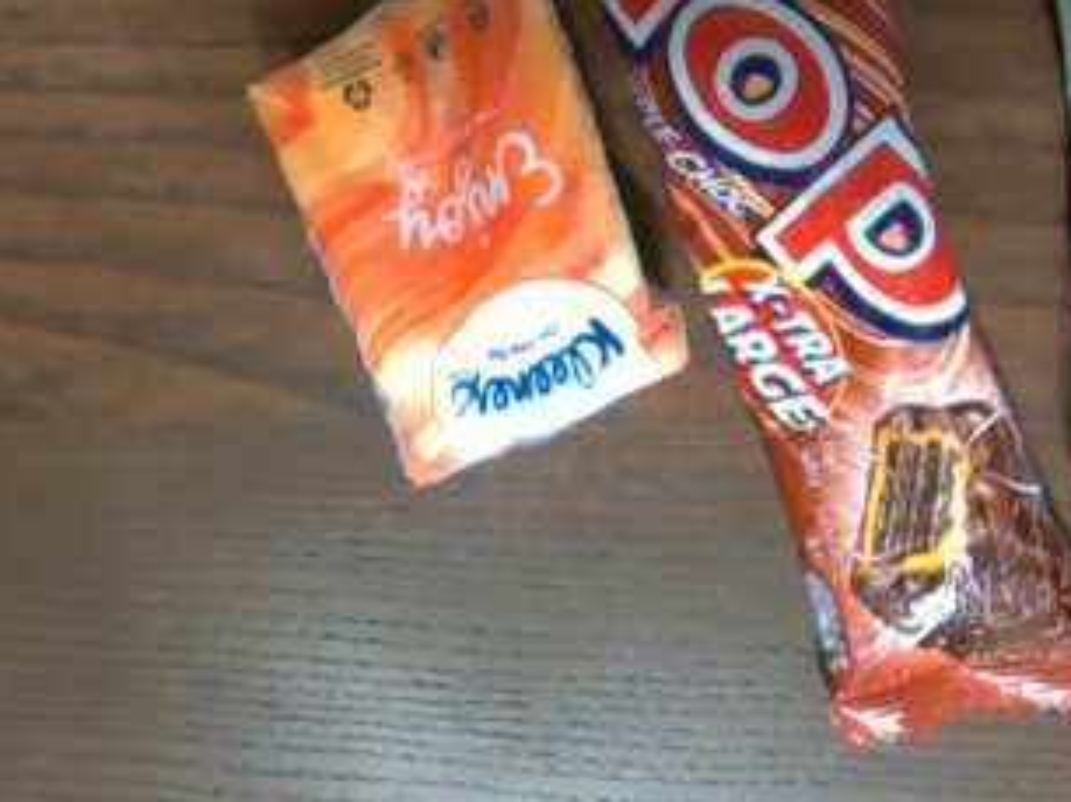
### Would a 3 cm slot accommodate the orange packet at (432, 131) widthwise?
No.

### What does the orange packet at (432, 131) measure lengthwise?
7.5 cm.

### How far into the scene is the orange packet at (432, 131), counting from the camera?
18.3 cm.

